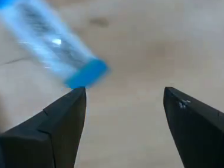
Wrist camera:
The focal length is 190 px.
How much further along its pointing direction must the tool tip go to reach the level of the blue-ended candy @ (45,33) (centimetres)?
The blue-ended candy @ (45,33): 4.8 centimetres.

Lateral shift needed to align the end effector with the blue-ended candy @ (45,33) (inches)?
2.4 inches to the left to line up with the blue-ended candy @ (45,33).

